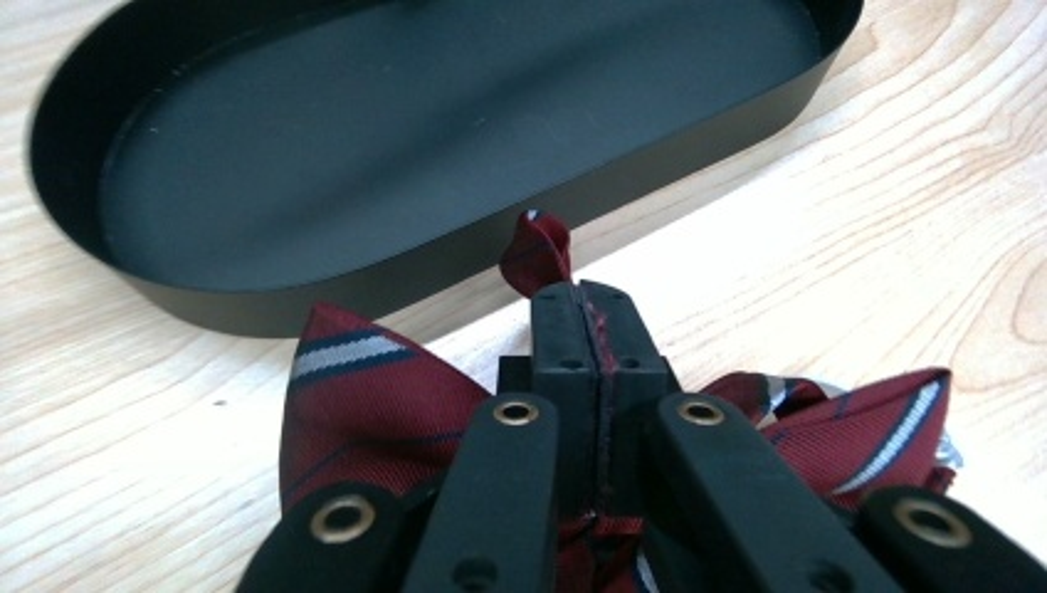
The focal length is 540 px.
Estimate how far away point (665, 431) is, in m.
0.069
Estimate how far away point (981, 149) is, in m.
0.199
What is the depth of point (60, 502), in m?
0.140
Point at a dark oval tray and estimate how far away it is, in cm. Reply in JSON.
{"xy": [295, 151], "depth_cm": 19.4}
